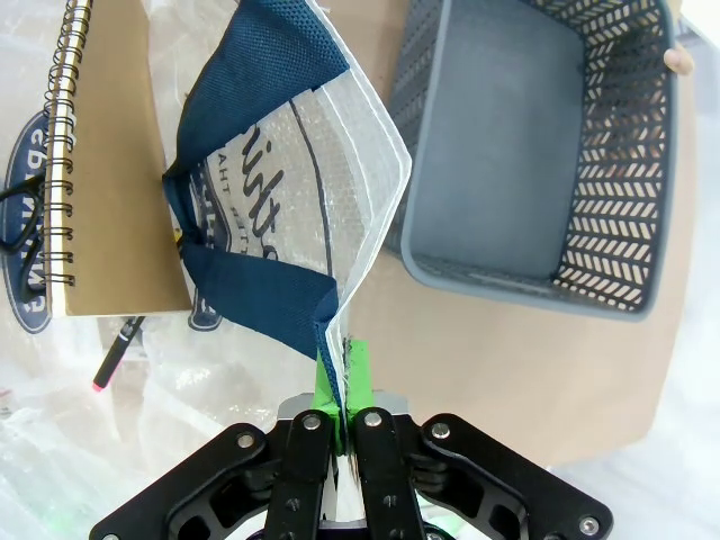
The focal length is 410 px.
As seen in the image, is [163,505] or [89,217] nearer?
[163,505]

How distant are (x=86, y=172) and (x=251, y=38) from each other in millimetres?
84

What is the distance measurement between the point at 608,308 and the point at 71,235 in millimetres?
338

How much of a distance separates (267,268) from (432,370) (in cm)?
24.2

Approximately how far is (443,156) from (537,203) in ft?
0.36

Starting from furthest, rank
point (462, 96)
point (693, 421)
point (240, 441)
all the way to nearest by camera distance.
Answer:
point (693, 421) > point (462, 96) > point (240, 441)

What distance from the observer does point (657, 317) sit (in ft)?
1.47

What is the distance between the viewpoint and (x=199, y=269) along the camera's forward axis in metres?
0.24

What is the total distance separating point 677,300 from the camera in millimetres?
454

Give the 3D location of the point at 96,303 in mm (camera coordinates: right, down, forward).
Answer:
(-102, 10, 134)

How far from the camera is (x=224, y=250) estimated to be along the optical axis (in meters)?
0.22

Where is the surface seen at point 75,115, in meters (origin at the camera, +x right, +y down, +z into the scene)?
(-0.114, -0.065, 0.125)

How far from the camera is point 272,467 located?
90 millimetres

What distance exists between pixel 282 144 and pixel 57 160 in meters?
0.09

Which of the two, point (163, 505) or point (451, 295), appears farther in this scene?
point (451, 295)

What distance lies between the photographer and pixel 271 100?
13.8 centimetres

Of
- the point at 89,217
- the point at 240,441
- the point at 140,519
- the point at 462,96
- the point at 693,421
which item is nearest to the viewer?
the point at 140,519

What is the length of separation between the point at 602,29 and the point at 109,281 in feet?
1.61

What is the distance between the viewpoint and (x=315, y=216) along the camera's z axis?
15.7 centimetres

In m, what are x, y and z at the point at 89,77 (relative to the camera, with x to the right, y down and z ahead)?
(-0.119, -0.088, 0.135)

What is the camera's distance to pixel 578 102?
37.5 cm

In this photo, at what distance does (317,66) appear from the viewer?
4.56 inches
